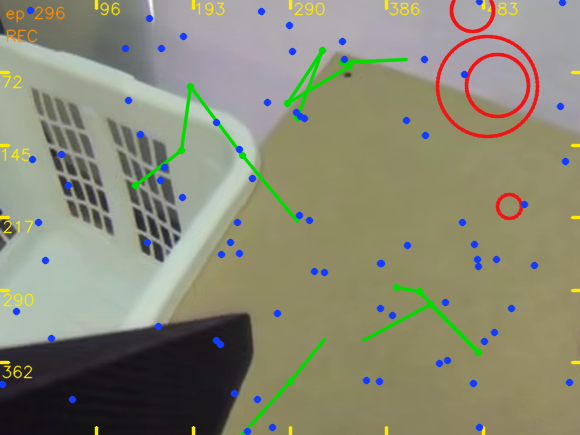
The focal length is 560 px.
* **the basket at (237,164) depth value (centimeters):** 40.7
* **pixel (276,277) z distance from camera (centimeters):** 36.4
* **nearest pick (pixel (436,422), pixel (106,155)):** pixel (436,422)
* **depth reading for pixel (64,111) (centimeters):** 53.4
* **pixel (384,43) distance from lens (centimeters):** 60.6
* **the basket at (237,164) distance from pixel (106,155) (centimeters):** 20.4
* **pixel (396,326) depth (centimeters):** 33.7
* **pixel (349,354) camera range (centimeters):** 32.8
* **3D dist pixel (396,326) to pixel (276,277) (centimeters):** 8.3
